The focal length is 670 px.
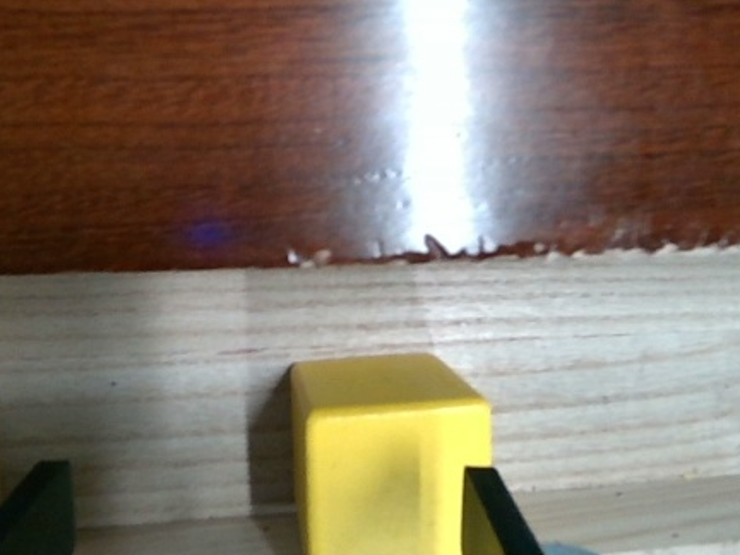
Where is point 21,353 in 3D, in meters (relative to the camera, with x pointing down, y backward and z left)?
(0.024, -0.197, 0.107)

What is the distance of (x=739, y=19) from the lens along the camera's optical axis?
0.444 feet

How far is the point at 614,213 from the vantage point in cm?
13.5

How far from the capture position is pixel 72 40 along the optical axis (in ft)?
0.364

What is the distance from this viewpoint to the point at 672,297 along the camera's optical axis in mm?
239

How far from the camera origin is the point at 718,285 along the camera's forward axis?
0.793ft

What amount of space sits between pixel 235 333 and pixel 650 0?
0.145 m

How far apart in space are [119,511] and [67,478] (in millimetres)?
73

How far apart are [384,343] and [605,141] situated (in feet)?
0.356

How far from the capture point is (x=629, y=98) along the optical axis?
0.133m

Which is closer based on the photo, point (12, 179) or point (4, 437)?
point (12, 179)

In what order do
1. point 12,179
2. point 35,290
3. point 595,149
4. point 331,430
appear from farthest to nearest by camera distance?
1. point 35,290
2. point 331,430
3. point 595,149
4. point 12,179

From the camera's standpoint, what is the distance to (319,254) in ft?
0.408

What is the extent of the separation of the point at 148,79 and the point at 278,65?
0.077ft

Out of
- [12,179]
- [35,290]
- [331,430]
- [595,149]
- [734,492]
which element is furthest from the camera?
[734,492]

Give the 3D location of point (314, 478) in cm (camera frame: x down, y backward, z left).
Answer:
(5.1, -17.2, 1.5)

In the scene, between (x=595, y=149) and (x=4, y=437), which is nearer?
(x=595, y=149)

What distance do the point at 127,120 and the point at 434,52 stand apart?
5.8 cm

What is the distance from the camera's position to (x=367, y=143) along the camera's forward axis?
4.87 inches

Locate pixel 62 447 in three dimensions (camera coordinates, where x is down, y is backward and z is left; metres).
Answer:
(0.054, -0.204, 0.097)

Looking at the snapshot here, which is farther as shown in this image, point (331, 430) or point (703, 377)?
point (703, 377)

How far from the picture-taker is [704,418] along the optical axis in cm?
24.9

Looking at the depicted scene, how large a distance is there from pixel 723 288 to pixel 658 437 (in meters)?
0.057
